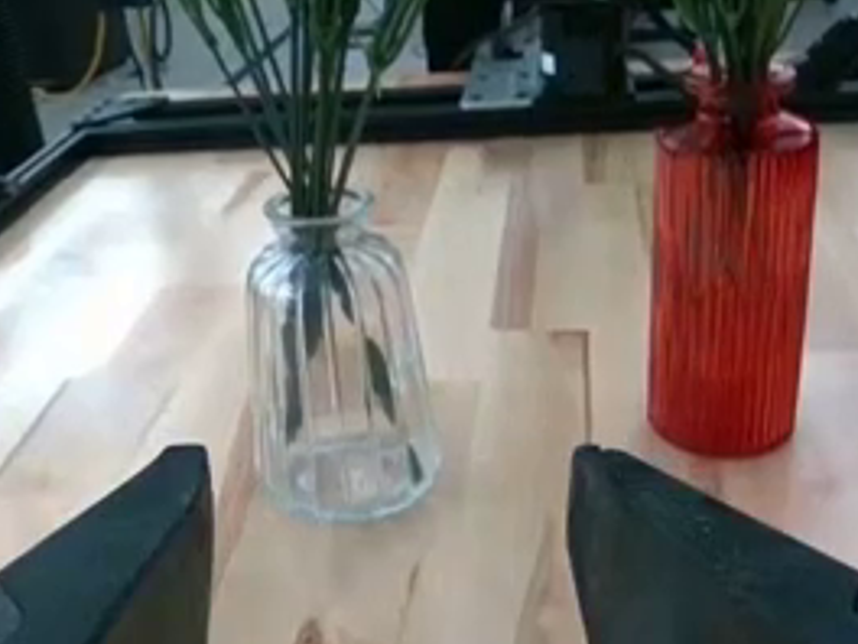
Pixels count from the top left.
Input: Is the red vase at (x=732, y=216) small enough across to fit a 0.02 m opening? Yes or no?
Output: No.
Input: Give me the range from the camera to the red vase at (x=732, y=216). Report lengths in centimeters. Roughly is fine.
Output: 34
